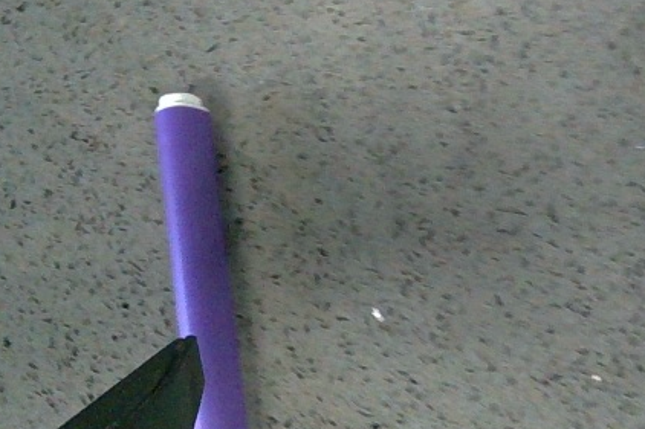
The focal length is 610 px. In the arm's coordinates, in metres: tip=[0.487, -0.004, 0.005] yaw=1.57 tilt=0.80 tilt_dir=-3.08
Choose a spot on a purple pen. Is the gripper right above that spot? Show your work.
Purple pen: at (202, 303)
Going straight down, the gripper lands at: (426, 379)
Offset right in the picture ≈ -0.061 m
Offset up in the picture ≈ 0.019 m
Picture right, in the arm's axes = (cos(yaw), sin(yaw)) = (cos(1.57), sin(1.57)) = (0.001, 1.000)
Picture up, in the arm's axes = (-sin(yaw), cos(yaw)) = (-1.000, 0.001)
Move = offset right × picture right + offset up × picture up = -0.061 × (0.001, 1.000) + 0.019 × (-1.000, 0.001) = (-0.019, -0.061) m
New position = tip + move = (0.487, -0.004) + (-0.019, -0.061) = (0.468, -0.065) m
Distance to move = √((-0.019)² + (-0.061)²) = 0.064 m
Lined up (within 0.02 m)? 0.064 ≥ 0.02, so no
